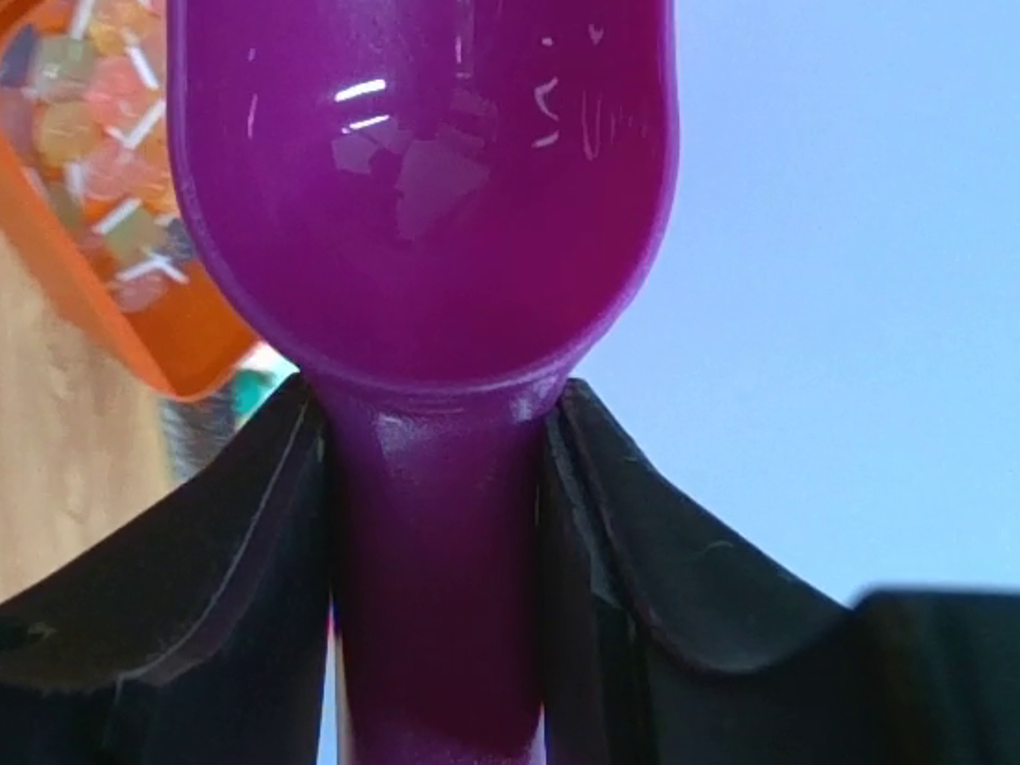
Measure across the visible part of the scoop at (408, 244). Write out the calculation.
Actual size: about 4.5 cm
Edge pixels: (199, 248), (656, 241)
Size in pixels = sqrt((656 - 199)^2 + (248 - 241)^2) = 457 px
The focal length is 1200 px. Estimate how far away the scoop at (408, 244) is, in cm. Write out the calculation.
Depth = focal length * actual size / size in pixels = 1200 * 4.5 / 457 = 11.8 cm
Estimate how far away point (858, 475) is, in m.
0.658
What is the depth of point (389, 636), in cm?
11.7
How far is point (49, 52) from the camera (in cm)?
36.9
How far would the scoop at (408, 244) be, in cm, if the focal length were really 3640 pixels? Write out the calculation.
Depth = focal length * actual size / size in pixels = 3640 * 4.5 / 457 = 35.8 cm
